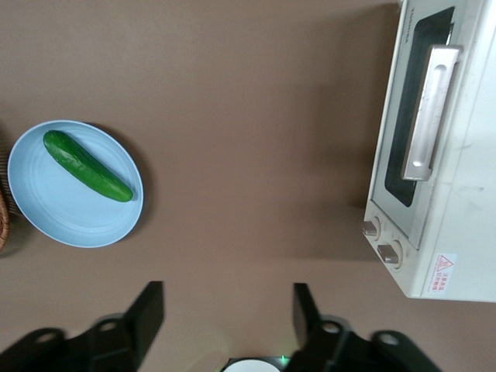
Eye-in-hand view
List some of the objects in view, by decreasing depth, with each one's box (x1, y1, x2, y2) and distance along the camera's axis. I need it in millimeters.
- light blue plate: [8, 120, 143, 248], 529 mm
- brown wicker basket: [0, 191, 10, 250], 511 mm
- green cucumber: [43, 130, 133, 202], 465 mm
- white toaster oven: [363, 0, 496, 302], 319 mm

